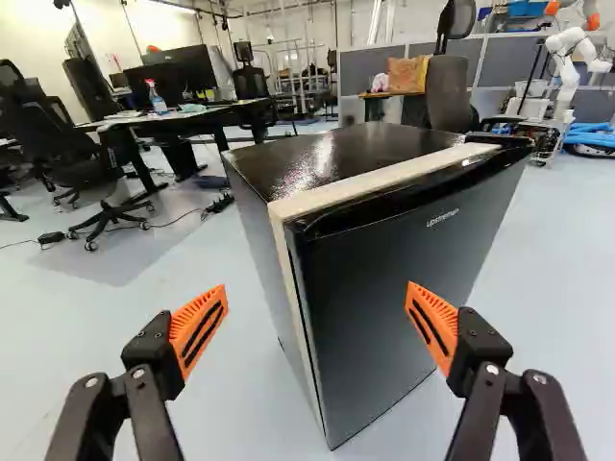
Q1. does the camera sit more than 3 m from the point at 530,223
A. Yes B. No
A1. B.

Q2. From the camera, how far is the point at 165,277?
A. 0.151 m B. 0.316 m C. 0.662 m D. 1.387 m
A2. D.

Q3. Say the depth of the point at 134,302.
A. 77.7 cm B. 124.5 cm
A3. B.

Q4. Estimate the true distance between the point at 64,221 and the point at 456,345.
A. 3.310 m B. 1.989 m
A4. A.

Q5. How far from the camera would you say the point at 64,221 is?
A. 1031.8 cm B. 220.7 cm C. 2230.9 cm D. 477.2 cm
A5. B.

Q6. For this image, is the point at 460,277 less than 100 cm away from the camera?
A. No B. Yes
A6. B.

